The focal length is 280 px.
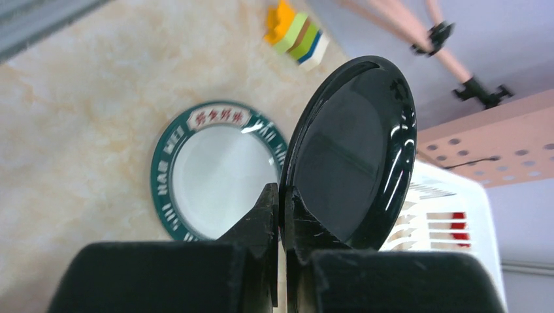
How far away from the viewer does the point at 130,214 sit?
28.8 cm

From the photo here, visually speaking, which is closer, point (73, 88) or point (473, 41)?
point (73, 88)

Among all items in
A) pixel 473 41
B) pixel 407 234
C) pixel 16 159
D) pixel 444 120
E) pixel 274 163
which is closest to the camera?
pixel 16 159

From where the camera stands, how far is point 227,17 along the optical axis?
0.411 metres

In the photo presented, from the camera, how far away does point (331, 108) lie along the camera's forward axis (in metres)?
0.166

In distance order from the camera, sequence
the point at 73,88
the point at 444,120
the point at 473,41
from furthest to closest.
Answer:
the point at 444,120 → the point at 473,41 → the point at 73,88

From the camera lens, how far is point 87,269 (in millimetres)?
32

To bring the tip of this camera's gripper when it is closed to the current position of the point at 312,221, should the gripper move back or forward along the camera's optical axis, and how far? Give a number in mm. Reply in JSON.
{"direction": "back", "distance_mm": 54}

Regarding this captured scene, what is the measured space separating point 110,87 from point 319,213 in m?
0.261

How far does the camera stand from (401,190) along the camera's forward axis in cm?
22.7

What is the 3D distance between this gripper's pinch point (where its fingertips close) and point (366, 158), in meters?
0.086

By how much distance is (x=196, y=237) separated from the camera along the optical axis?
0.321 metres

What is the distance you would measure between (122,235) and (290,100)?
302 millimetres

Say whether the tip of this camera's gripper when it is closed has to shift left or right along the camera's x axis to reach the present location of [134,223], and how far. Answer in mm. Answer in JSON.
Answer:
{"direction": "left", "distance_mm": 151}

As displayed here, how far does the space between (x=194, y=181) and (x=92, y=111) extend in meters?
0.127

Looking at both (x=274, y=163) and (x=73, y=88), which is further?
(x=274, y=163)

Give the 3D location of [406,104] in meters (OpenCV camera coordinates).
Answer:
(0.090, -0.038, 0.202)

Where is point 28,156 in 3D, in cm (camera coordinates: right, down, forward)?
(-22.4, 0.0, 24.7)

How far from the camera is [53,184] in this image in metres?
0.255

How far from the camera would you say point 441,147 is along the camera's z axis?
0.583 m

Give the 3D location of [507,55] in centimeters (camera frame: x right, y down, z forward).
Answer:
(39.0, -17.5, 48.2)

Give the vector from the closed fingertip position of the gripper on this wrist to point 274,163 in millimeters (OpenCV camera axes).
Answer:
(-11, -10, 257)

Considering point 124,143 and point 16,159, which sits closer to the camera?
point 16,159

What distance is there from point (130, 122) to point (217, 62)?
14.5 centimetres

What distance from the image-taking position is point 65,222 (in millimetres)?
255

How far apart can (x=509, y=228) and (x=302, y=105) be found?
2.399 feet

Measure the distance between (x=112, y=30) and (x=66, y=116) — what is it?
0.110 m
